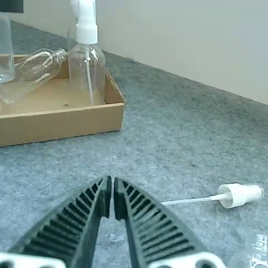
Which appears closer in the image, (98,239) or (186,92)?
(98,239)

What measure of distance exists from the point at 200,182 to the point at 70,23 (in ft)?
1.408

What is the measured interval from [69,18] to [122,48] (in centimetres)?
13.0

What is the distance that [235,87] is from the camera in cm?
43.1

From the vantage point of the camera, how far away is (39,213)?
0.222 meters

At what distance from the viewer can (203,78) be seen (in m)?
0.450

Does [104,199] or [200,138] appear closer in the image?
[104,199]

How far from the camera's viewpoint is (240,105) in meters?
0.408

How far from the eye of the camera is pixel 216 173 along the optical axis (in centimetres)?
28.5

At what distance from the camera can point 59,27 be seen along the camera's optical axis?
21.29 inches

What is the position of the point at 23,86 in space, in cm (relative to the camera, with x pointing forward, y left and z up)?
(35.8, 15.7, 6.7)

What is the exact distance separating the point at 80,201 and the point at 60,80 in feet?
1.057

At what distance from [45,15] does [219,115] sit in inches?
16.69

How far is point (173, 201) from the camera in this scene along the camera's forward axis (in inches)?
9.71

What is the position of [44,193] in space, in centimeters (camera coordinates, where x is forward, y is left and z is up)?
(23.7, 8.4, -5.6)

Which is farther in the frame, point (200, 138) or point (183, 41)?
point (183, 41)

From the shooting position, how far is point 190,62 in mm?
446
